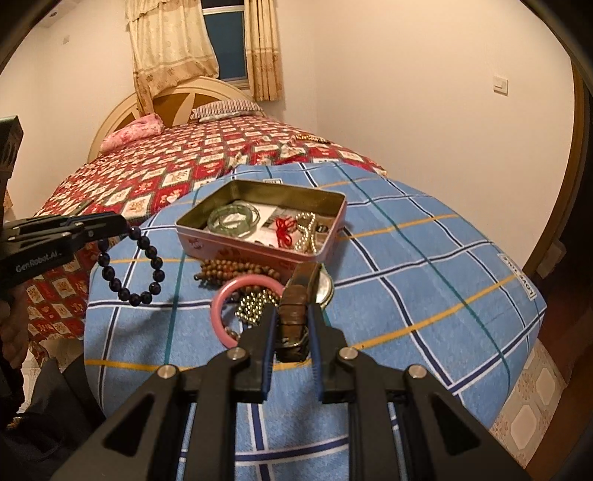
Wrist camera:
Input: The spot at (x=317, y=435) is how far from the camera? (Unit: centimetres) Digits only.
Output: 11.4
Input: In three-dimensional space, how far apart are the spot at (x=433, y=106) and the spot at (x=277, y=439)? (Unit: centimetres) Digits only.
Output: 151.9
Input: From the camera, how far is the spot at (x=116, y=307)? (Unit: centimetres) Digits only.
Output: 19.7
Input: How far away from the viewer does the spot at (x=433, y=106) sit? (Unit: centimetres) Digits only.
Output: 98.6
Input: Please compute the straight-line distance between the spot at (x=116, y=307) and the spot at (x=173, y=96). (Unit: centimetres) Digits only.
Output: 228.3
Input: the camera and the spot at (x=173, y=96) more than 300 cm apart? Answer yes or no.
Output: no
Input: the depth at the spot at (x=382, y=296)? (Unit: centimetres) Digits only.
Output: 22.3
